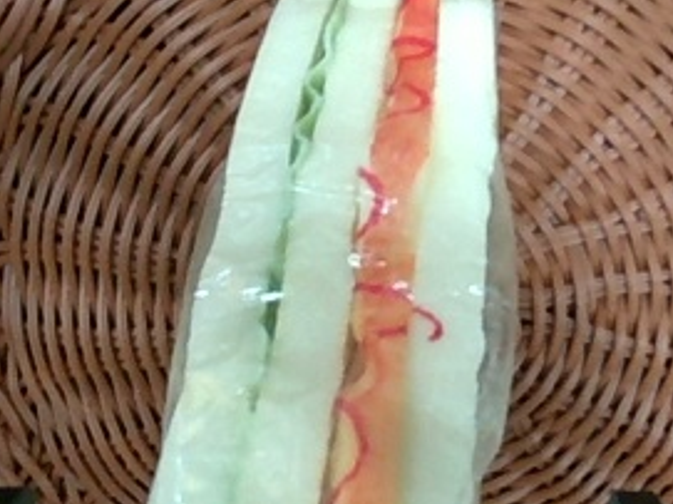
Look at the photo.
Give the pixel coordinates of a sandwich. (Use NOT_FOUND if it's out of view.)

x=348, y=410

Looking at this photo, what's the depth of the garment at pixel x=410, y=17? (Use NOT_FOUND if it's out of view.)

NOT_FOUND

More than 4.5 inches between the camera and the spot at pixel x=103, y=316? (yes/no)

yes

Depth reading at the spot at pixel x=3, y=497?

5.7 inches

